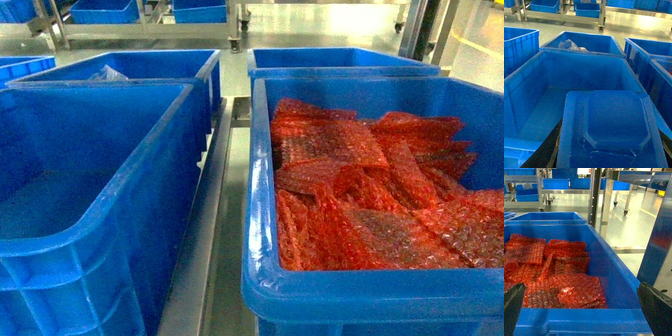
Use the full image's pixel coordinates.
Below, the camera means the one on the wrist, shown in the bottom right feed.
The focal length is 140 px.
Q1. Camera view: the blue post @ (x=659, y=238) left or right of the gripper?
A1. right

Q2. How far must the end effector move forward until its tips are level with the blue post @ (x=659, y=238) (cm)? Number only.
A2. 13.3

